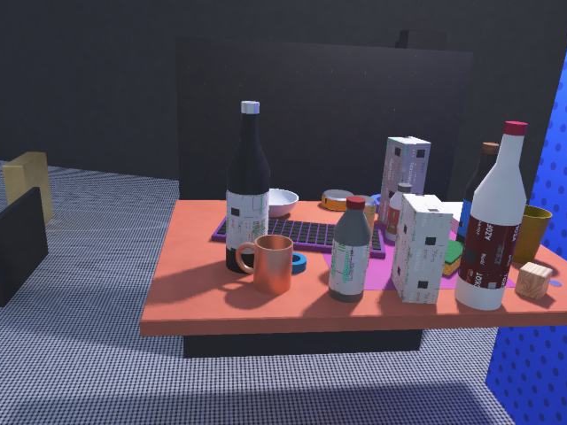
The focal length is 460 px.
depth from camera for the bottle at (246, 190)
About 30.8 inches from the camera.
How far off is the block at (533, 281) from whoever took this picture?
Maybe 31.4 inches.
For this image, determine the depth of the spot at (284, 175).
55.6 inches or so.
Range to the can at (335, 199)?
Depth: 45.9 inches.
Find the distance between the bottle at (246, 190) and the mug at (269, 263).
approx 5.1 inches
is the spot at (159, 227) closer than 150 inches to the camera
yes
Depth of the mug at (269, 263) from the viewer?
The camera is 29.6 inches from the mug at (269, 263).
